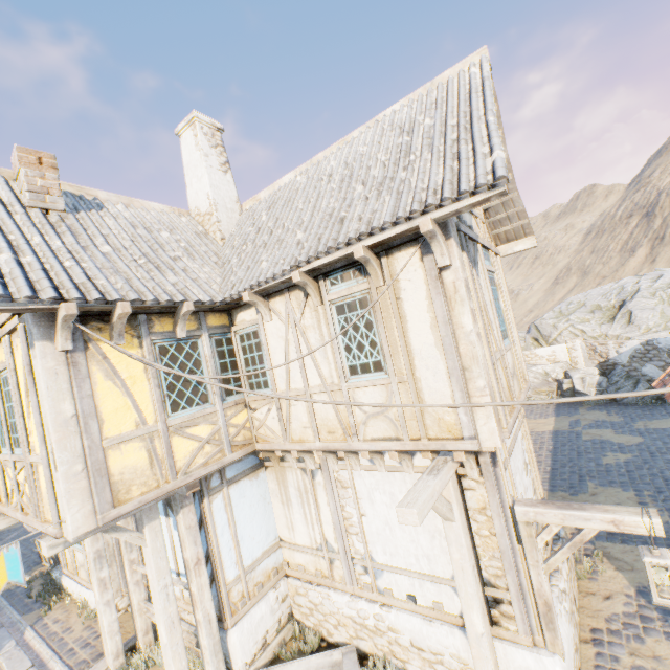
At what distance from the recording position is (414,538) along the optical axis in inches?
221

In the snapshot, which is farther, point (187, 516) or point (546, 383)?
point (546, 383)

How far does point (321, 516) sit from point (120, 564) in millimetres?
6478

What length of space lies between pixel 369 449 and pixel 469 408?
1.71 m

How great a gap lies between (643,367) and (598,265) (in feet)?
171

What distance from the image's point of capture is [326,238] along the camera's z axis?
16.7ft

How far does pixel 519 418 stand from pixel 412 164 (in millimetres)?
5220

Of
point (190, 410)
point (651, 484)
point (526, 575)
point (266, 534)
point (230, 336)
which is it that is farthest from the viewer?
point (651, 484)

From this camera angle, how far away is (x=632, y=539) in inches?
299

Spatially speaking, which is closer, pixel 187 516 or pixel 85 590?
pixel 187 516

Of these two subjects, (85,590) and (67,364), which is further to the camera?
(85,590)

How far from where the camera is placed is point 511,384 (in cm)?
552

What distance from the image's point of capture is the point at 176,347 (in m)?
5.84

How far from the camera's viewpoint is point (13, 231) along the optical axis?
491 centimetres

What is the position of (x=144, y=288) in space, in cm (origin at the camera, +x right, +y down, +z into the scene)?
(-297, -73, 524)

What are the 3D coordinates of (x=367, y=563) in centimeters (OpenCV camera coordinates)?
(61, 420, 615)

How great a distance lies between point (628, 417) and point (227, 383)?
17200 millimetres

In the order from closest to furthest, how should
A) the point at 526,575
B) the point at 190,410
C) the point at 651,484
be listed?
the point at 526,575, the point at 190,410, the point at 651,484

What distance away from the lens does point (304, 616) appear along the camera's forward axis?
6.98 meters

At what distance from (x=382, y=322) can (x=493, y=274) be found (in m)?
2.95

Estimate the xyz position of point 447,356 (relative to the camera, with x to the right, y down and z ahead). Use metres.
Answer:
(1.48, 0.28, 4.40)

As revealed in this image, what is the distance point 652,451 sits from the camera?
11.3m

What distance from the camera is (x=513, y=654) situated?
4.71 metres
